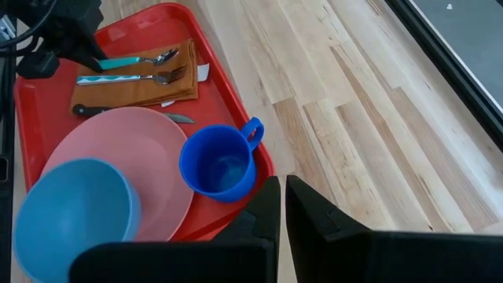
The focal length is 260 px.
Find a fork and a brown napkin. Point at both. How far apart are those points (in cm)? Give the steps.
Fork: at (165, 78), depth: about 44.4 cm
Brown napkin: at (138, 93), depth: about 44.2 cm
Difference across the image: about 5.4 cm
Depth difference = 44.4 - 44.2 = 0.2 cm
Total distance = sqrt(difference across the image^2 + depth difference^2) = sqrt(5.4^2 + 0.2^2) = 5.4 cm
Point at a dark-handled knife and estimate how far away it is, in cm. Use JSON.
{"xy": [84, 111], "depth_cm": 43.1}
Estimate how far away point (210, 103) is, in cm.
43.1
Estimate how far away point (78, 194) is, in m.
0.362
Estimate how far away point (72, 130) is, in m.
0.415
